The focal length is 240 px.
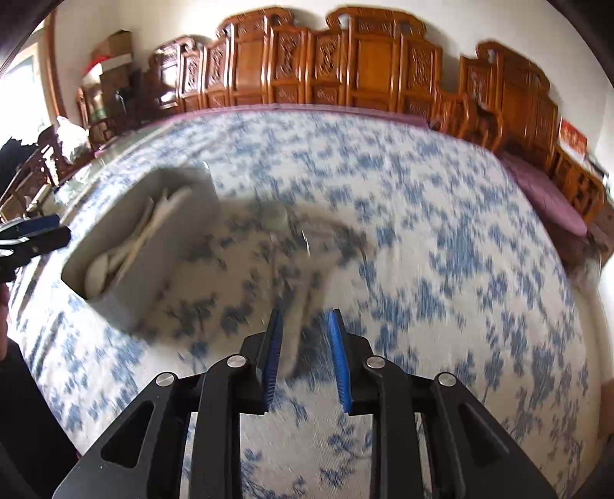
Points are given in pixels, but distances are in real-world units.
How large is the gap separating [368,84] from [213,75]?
3.153ft

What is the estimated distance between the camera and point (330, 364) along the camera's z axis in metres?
0.160

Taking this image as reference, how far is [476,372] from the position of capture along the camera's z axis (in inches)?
5.55

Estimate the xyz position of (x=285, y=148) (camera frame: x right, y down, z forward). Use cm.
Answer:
(-3.7, -20.3, 40.0)

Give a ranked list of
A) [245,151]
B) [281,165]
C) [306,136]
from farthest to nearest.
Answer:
[306,136]
[245,151]
[281,165]

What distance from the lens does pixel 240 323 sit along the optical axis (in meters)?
0.183

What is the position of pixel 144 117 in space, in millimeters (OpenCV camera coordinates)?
(-1313, -1153, 1322)

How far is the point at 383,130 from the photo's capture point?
481mm

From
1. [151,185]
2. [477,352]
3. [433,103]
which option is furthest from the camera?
[433,103]

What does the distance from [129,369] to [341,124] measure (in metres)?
0.599

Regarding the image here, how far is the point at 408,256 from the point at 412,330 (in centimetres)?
8.3

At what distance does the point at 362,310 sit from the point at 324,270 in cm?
5.1

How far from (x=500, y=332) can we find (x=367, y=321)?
14.0 cm

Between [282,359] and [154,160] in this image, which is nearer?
[282,359]

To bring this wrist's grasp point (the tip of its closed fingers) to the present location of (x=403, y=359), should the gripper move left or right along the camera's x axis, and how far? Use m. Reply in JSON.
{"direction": "right", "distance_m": 0.073}

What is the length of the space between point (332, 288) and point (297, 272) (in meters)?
0.035

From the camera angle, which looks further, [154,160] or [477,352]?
[154,160]

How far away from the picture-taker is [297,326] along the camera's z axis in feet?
0.590

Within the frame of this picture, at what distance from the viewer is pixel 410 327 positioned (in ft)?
0.575

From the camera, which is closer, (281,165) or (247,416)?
(247,416)

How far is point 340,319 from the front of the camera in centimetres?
11.0

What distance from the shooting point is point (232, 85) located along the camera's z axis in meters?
1.099

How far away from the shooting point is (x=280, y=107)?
1.048m

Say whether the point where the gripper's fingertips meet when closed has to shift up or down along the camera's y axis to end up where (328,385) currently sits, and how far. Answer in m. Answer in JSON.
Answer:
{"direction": "down", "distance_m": 0.053}

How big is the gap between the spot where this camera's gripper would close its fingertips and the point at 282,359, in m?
0.053

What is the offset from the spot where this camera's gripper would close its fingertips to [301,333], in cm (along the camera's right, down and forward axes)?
(-0.5, 2.1, 4.7)

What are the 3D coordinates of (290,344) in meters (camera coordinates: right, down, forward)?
(-0.012, 0.064, 0.171)
